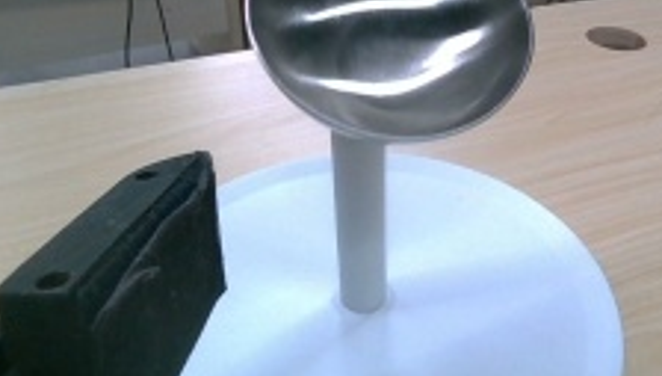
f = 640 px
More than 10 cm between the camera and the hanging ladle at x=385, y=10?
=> yep
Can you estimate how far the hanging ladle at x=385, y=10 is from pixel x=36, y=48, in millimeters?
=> approx. 1420 mm
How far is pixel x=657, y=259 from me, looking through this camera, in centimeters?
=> approx. 29.3 cm
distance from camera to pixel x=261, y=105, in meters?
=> approx. 0.420 m
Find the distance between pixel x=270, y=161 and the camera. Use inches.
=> approx. 14.6 in
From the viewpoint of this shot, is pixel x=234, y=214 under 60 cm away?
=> yep
